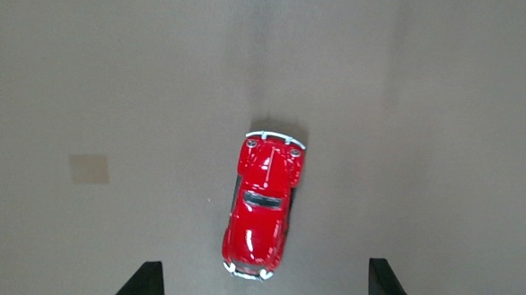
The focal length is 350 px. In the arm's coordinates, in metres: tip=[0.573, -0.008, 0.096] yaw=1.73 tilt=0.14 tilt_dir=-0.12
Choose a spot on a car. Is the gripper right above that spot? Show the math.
Car: pixel (263, 206)
Where the gripper would land: (278, 202)
Gap right in the image: about -0.011 m
Gap up in the image: about -0.002 m
Image right, in the arm's axes = (cos(yaw), sin(yaw)) = (cos(1.73), sin(1.73)) = (-0.159, 0.987)
Image up, in the arm's axes = (-sin(yaw), cos(yaw)) = (-0.987, -0.159)
Move = gap right * image right + gap up * image up = -0.011 * (-0.159, 0.987) + (-0.002) * (-0.987, -0.159) = (0.004, -0.011) m
New position = tip + move = (0.573, -0.008) + (0.004, -0.011) = (0.577, -0.019) m
Length of the move = sqrt(0.004^2 + (-0.011)^2) = 0.012 m
Lined up (within 0.02 m)? 0.012 < 0.02, so yes
